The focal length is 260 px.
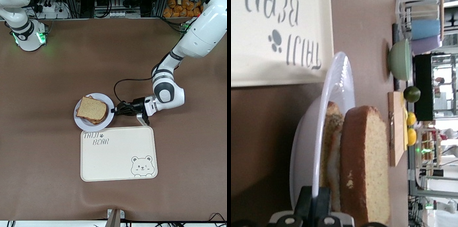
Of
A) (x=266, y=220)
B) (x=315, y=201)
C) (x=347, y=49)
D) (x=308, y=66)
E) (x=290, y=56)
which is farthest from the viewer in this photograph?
(x=347, y=49)

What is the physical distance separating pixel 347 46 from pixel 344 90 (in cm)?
17.2

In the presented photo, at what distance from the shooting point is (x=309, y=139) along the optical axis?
17.1cm

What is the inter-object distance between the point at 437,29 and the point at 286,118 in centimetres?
97.1

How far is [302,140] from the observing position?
176 millimetres

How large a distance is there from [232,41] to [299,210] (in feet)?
0.38

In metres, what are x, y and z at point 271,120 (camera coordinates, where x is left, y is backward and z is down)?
(0.060, -0.208, 0.006)

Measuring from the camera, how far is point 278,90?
8.61 inches

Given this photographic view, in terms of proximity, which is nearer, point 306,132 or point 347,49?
point 306,132

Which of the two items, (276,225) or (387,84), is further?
(387,84)

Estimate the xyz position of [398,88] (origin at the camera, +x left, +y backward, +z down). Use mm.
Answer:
(-200, -959, -94)

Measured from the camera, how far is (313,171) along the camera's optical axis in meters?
0.15

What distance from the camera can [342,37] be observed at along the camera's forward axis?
0.39m

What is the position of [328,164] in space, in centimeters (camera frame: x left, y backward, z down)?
(1.2, -18.0, 3.6)

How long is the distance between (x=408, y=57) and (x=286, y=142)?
2.345 ft

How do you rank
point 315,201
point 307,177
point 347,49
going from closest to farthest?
point 315,201 < point 307,177 < point 347,49

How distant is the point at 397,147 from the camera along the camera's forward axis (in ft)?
2.79

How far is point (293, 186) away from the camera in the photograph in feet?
0.57

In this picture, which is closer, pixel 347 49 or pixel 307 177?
pixel 307 177

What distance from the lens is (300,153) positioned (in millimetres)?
173

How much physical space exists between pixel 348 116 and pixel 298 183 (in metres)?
0.06

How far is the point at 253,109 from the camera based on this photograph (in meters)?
0.19

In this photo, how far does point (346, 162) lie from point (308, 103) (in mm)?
117
